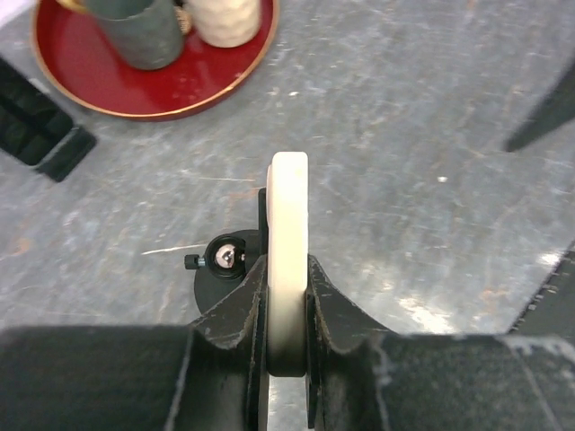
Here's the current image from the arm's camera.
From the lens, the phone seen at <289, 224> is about 116 millimetres away.
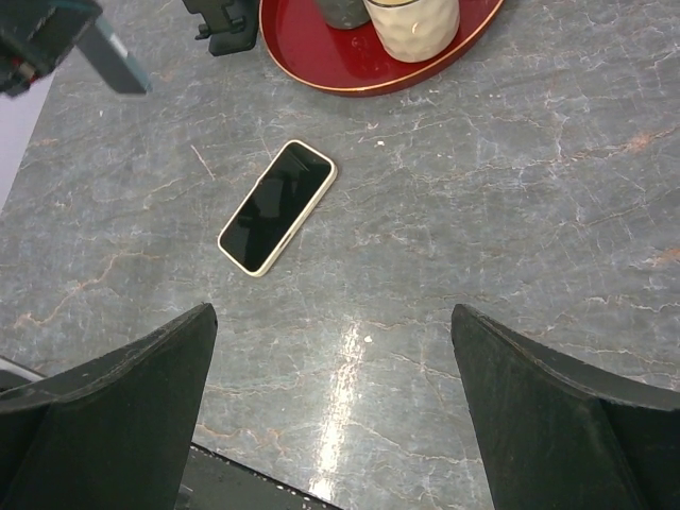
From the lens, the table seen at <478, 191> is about 389 millimetres away.
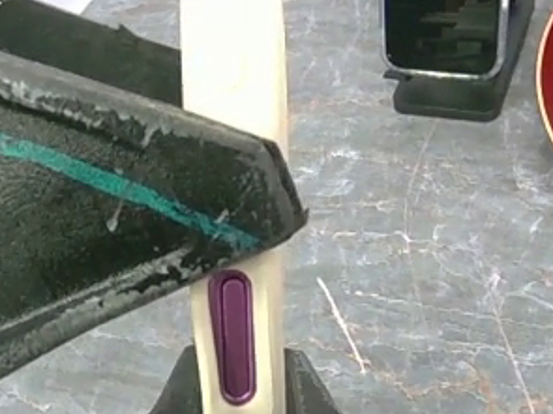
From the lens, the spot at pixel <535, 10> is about 515 millimetres away.
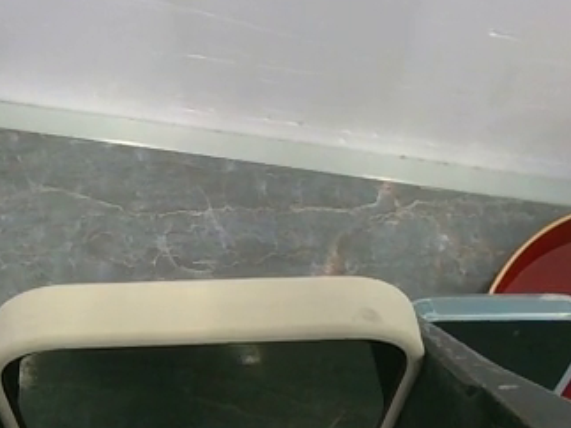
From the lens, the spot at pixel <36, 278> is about 389 millimetres away.
